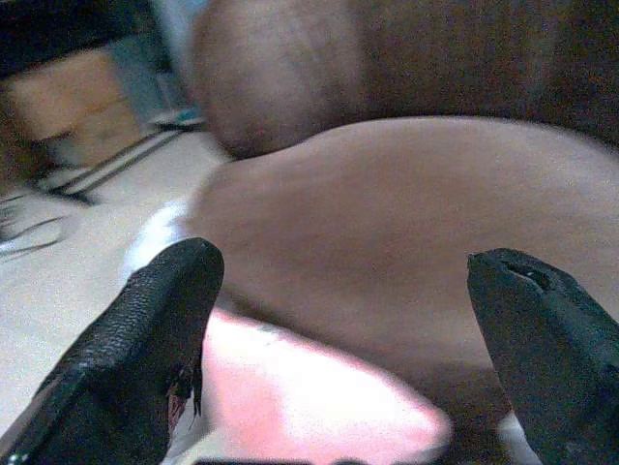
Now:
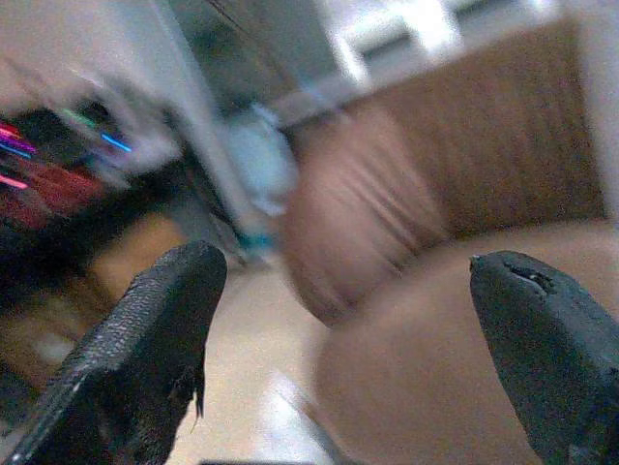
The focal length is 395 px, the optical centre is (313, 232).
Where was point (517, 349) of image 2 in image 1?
on the gripper
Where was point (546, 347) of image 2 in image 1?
on the gripper
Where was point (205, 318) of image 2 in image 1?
on the gripper
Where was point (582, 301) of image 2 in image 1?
on the gripper
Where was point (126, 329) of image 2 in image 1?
on the gripper
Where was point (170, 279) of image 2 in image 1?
on the gripper
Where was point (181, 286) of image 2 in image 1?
on the gripper
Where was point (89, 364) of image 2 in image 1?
on the gripper
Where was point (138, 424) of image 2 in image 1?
on the gripper
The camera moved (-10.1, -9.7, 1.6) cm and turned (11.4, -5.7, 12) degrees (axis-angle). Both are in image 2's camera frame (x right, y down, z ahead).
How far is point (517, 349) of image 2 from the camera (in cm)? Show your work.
Match in image 1: it moves with the camera, so can't triangulate
Depth by eye ≈ 8.1 cm
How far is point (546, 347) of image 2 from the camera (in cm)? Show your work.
Match in image 1: it moves with the camera, so can't triangulate
Depth by eye ≈ 7.0 cm
